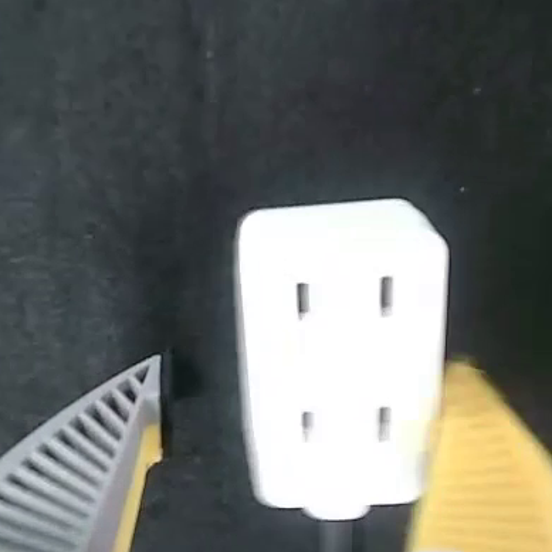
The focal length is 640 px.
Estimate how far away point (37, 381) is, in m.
0.122
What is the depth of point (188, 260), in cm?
11.2
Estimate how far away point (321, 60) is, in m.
0.100
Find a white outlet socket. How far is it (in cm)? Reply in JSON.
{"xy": [342, 283], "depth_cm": 8.8}
